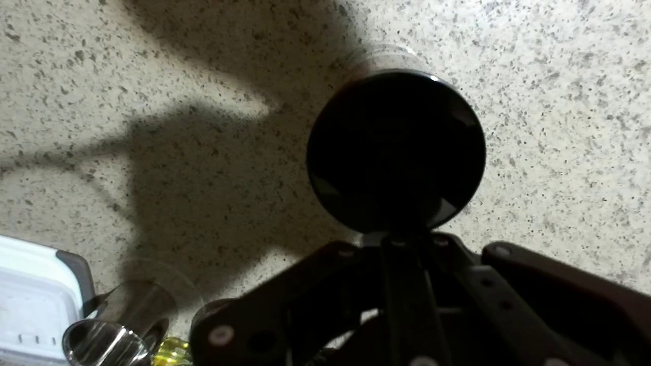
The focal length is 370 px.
pixel 140,21 camera distance - 35.3 cm.
pixel 533,243 distance to camera - 41.0 cm.
lens-to-pixel 13,200 distance - 44.1 cm.
Euclidean distance pixel 515,143 to pixel 2,169 - 56.0 cm.
further back: pixel 515,143 or pixel 2,169 - Pixel 2,169.
pixel 177,36 camera range - 35.6 cm.
